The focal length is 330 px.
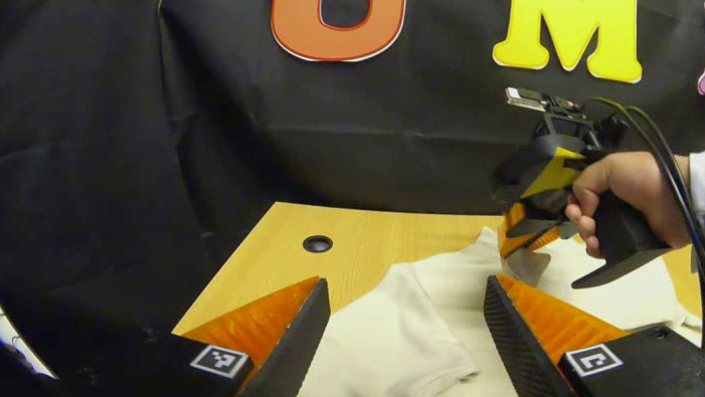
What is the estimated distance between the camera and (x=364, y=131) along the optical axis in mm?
615

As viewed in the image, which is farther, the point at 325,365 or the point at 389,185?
the point at 389,185

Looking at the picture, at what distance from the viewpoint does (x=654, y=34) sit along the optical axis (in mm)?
361

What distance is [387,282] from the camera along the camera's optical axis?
18.54 inches

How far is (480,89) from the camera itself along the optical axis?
52.6 cm

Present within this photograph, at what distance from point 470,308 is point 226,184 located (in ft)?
2.046

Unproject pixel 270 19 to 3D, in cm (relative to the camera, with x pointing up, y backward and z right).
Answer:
(39.9, -54.8, -18.8)

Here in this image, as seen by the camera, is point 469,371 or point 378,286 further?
point 378,286

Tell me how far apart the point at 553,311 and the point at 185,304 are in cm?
94.7

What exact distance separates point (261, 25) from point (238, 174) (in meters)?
0.386

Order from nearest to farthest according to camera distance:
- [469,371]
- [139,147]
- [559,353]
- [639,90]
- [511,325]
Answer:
[559,353], [511,325], [469,371], [639,90], [139,147]

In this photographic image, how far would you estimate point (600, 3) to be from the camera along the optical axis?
0.372 metres

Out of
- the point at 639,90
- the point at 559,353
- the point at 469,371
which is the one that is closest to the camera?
the point at 559,353

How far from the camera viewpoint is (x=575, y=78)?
0.463 meters

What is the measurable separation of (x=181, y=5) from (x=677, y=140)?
1.193 metres

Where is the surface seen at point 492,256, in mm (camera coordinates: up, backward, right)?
(-121, -508, 234)

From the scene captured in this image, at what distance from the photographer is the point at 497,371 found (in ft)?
0.989

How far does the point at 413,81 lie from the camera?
0.553m

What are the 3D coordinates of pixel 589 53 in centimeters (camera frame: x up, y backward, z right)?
(30.6, -43.0, 44.8)

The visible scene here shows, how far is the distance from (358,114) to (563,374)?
594 mm

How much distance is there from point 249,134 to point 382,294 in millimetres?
464

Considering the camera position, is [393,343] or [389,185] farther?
[389,185]

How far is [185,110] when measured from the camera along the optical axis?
647 mm
